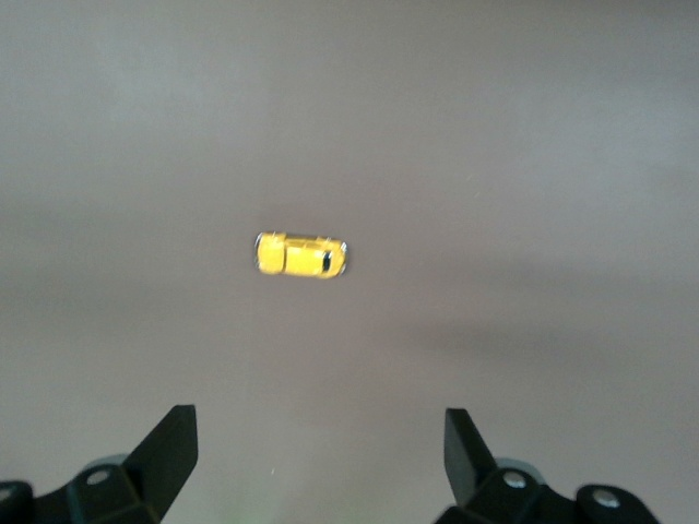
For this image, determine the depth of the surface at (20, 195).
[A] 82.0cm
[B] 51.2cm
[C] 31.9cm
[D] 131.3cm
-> [B] 51.2cm
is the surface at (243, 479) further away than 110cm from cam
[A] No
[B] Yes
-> [A] No
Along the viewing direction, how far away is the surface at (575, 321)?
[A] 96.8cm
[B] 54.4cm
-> [B] 54.4cm
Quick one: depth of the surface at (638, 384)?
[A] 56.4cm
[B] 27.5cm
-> [A] 56.4cm
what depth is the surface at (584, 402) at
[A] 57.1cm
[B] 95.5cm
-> [A] 57.1cm
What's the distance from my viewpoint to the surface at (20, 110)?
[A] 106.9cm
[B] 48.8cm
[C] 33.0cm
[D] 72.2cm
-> [B] 48.8cm
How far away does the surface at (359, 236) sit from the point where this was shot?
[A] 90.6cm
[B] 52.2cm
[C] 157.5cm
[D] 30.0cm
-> [B] 52.2cm
